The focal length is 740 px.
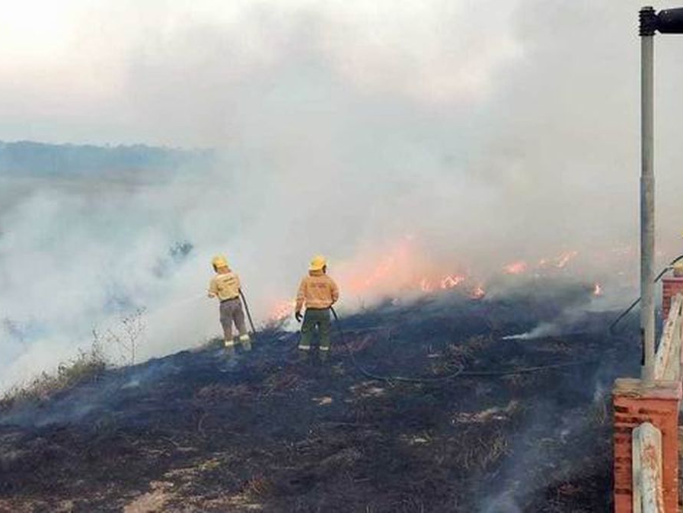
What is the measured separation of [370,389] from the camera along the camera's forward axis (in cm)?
1071

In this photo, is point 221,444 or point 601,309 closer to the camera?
point 221,444

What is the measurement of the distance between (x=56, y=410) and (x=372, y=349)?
204 inches

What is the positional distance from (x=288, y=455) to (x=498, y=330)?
251 inches

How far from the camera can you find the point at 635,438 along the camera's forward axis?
4.79 m

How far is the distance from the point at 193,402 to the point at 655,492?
7.43 meters

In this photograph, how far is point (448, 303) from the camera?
54.3 feet

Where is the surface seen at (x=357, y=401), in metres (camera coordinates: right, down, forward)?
(0.22, 1.99, 10.16)

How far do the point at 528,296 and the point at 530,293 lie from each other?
0.35 m

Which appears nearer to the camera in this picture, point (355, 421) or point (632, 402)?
point (632, 402)

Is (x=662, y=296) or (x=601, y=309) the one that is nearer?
(x=662, y=296)

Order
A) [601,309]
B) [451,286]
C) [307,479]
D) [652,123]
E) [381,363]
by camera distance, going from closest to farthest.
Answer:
1. [652,123]
2. [307,479]
3. [381,363]
4. [601,309]
5. [451,286]

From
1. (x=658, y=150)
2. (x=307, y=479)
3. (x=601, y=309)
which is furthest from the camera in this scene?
(x=658, y=150)

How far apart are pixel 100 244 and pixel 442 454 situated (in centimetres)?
2588

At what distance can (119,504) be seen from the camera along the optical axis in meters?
7.34

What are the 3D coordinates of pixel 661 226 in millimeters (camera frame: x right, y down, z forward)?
(10433, -965, 23919)

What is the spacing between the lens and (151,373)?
12.7 m

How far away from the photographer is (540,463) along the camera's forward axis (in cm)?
731

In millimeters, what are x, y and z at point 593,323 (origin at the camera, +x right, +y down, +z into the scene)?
(4685, 1247, 13648)

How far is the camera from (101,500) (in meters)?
7.46

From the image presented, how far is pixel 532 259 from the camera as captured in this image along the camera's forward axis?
71.1 feet

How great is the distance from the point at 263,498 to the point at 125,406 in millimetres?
4327

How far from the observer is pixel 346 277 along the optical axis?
19.4m
